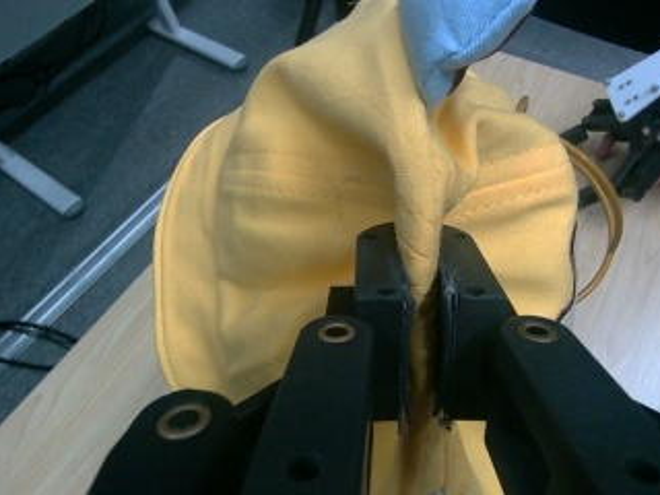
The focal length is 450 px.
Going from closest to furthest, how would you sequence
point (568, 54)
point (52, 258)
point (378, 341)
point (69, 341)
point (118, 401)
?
point (378, 341) < point (118, 401) < point (69, 341) < point (52, 258) < point (568, 54)

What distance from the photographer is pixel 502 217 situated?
0.14 meters

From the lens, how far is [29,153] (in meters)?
1.53

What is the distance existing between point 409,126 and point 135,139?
5.195ft

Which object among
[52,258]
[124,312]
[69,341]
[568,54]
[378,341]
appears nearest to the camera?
[378,341]

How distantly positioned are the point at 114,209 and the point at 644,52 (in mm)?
1743

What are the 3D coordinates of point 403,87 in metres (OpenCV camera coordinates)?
(0.016, -0.035, 0.096)

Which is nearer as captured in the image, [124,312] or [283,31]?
[124,312]

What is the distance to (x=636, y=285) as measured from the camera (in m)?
0.43

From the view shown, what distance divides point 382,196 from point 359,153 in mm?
16

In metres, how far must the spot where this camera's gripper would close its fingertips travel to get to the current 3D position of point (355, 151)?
0.04

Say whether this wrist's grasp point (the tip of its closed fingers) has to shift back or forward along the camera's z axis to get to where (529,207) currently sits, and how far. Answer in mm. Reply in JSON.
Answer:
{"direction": "forward", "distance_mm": 28}

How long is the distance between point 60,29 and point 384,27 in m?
2.22

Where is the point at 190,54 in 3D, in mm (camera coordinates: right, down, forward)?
(-507, -710, 1683)

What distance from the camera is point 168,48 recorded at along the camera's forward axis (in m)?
1.72

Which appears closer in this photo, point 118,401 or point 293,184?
point 293,184

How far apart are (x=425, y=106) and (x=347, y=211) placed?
0.05 metres

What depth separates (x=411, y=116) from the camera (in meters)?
0.09

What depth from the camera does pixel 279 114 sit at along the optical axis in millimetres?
138

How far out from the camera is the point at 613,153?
515 millimetres

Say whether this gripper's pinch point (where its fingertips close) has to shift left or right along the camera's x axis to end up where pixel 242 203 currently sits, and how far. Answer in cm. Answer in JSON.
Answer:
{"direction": "left", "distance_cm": 4.8}

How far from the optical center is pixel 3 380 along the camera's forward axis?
1.14 m

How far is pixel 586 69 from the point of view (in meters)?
1.37

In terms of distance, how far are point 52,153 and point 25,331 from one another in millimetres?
620

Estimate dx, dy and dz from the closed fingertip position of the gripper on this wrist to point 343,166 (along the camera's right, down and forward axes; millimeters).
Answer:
(-16, -30, 20)

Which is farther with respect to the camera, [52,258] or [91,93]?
[91,93]

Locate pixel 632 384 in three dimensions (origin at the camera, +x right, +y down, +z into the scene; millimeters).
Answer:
(279, 127, 388)
